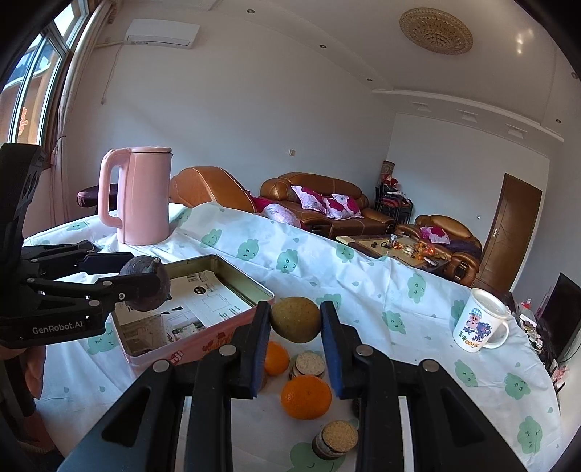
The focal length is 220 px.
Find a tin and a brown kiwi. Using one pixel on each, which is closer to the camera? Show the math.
Tin: at (225, 326), depth: about 22.2 cm
Brown kiwi: at (294, 319), depth: about 10.3 cm
Comparison: 10.3 < 22.2
Closer to the camera: brown kiwi
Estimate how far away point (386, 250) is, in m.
1.814
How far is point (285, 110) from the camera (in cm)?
255.2
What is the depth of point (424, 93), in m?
2.577
